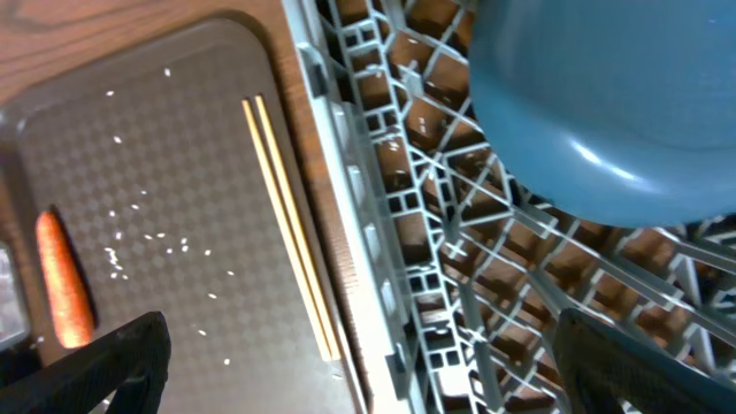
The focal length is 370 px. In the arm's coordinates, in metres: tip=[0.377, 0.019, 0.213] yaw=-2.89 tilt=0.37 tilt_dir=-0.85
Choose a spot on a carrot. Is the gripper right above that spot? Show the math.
Carrot: pixel (73, 317)
Spot straight below the gripper: (411, 223)
Error right in the image ~ -0.322 m
Error up in the image ~ -0.101 m
Image right, in the arm's axes = (cos(yaw), sin(yaw)) = (cos(-2.89), sin(-2.89)) = (-0.969, -0.249)
Image up, in the arm's axes = (-sin(yaw), cos(yaw)) = (0.249, -0.969)
Move = error right * image right + error up * image up = -0.322 * (-0.969, -0.249) + (-0.101) * (0.249, -0.969) = (0.287, 0.178) m
New position = tip + move = (0.377, 0.019) + (0.287, 0.178) = (0.664, 0.197) m
Length of the move = sqrt(0.287**2 + 0.178**2) = 0.338 m
Lined up (within 0.02 m)? 0.338 >= 0.02, so no
